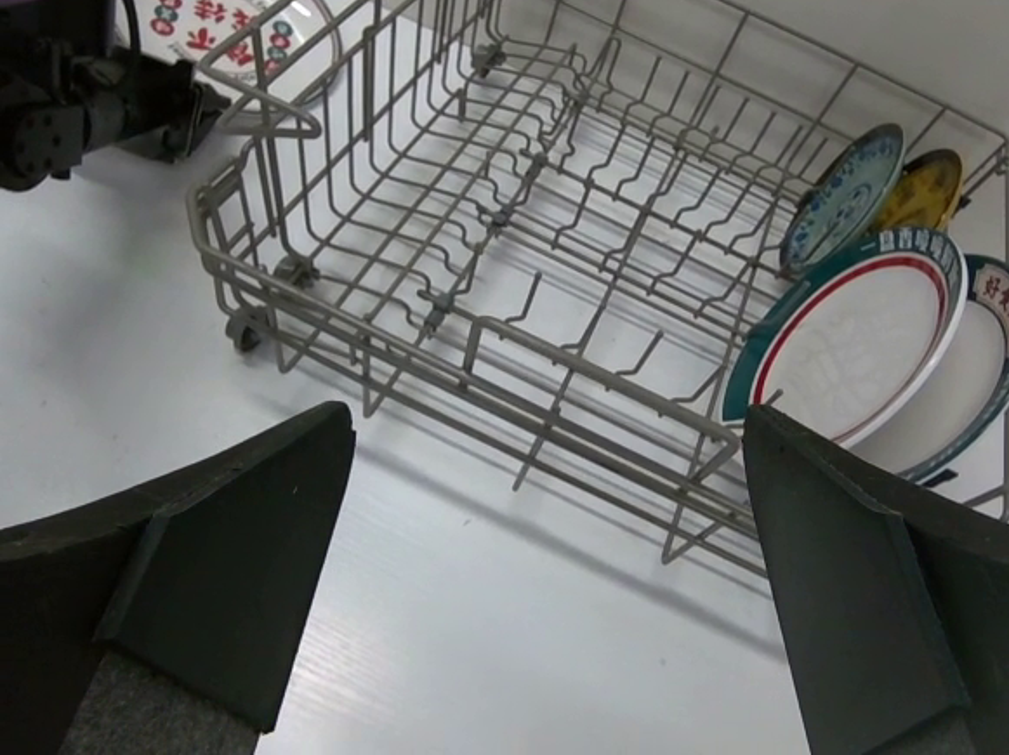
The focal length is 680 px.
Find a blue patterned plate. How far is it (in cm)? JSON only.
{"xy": [836, 212], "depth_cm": 60.7}
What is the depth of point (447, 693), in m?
0.404
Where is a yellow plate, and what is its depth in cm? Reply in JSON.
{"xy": [924, 198], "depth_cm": 57.7}
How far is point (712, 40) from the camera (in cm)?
64.0
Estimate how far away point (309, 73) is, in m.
0.633
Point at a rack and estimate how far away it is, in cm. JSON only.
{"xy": [518, 224], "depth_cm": 58.8}
